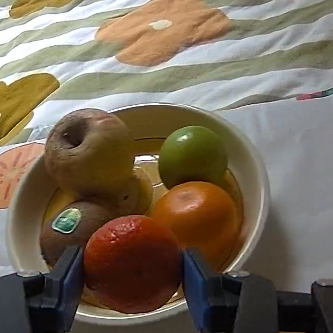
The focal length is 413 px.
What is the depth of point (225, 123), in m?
0.329
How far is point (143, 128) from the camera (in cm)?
37.7
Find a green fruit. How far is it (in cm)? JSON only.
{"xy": [193, 154], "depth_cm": 29.7}
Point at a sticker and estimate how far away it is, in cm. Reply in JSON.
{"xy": [67, 219], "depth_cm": 29.1}
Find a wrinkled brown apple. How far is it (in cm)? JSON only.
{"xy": [88, 150], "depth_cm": 30.7}
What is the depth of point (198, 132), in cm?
30.3
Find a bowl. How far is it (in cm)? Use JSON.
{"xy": [258, 201], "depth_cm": 27.6}
